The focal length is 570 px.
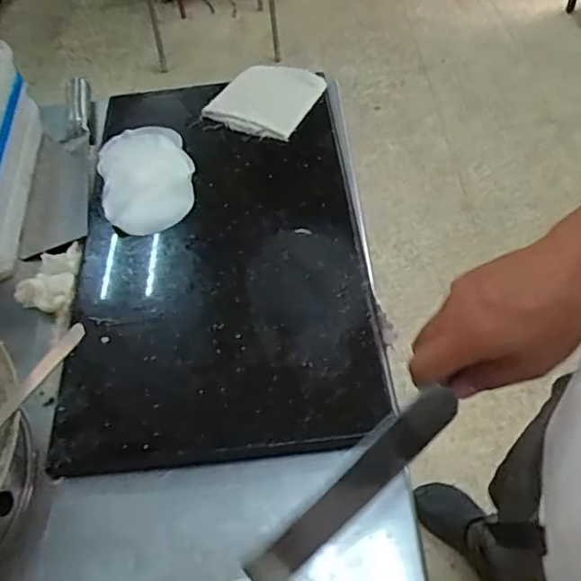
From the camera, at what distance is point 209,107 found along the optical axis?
782mm

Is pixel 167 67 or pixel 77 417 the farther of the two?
pixel 167 67

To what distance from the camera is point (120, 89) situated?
2284 mm

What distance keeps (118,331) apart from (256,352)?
0.145 meters

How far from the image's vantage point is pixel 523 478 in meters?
0.718

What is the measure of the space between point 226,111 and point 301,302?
0.331 metres

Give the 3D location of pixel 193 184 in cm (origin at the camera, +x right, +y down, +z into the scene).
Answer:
(-11.7, -12.8, 69.4)

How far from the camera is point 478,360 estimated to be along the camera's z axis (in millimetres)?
377

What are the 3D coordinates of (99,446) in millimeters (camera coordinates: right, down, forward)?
(-170, 138, 507)

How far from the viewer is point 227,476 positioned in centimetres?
50.3

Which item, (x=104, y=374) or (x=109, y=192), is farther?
(x=109, y=192)

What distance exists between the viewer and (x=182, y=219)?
0.666 m

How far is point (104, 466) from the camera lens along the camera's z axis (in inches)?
19.83

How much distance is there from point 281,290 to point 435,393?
0.230 metres

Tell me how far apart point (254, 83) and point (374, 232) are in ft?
3.602

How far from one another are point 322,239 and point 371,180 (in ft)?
4.715

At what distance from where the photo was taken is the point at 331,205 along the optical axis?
0.654 m

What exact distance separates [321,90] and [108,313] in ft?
1.395

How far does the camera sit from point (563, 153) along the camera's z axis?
205.9 cm

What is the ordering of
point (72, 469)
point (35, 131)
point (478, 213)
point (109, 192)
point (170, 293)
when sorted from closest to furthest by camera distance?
point (72, 469) < point (170, 293) < point (109, 192) < point (35, 131) < point (478, 213)

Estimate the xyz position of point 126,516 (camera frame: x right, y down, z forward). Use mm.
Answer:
(-140, 192, 486)

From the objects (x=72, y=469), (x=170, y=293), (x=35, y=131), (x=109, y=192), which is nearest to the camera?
(x=72, y=469)

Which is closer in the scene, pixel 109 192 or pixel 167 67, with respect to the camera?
pixel 109 192
